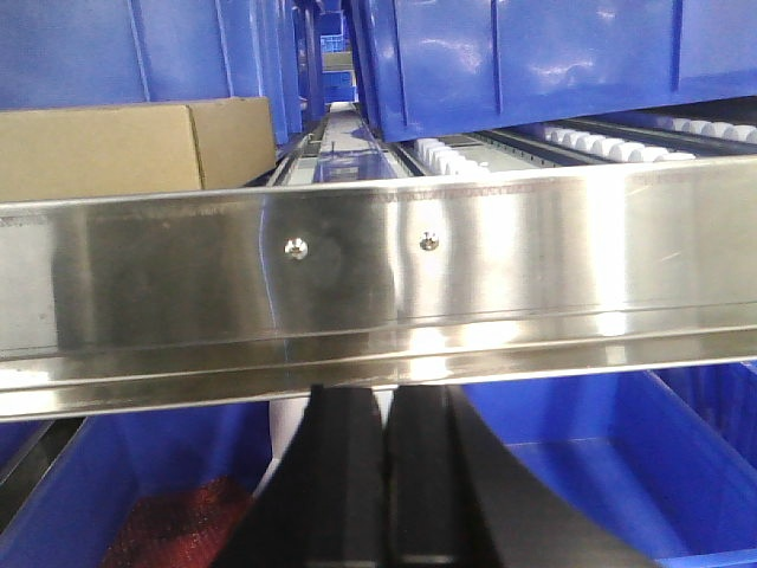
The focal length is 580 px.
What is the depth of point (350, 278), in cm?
24.1
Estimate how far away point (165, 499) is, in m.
0.848
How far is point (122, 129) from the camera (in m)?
0.302
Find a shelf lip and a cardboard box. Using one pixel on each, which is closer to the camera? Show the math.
Shelf lip: at (154, 301), depth ≈ 23.6 cm
Cardboard box: at (204, 144), depth ≈ 31.7 cm
Depths: 23.6 < 31.7
Answer: shelf lip
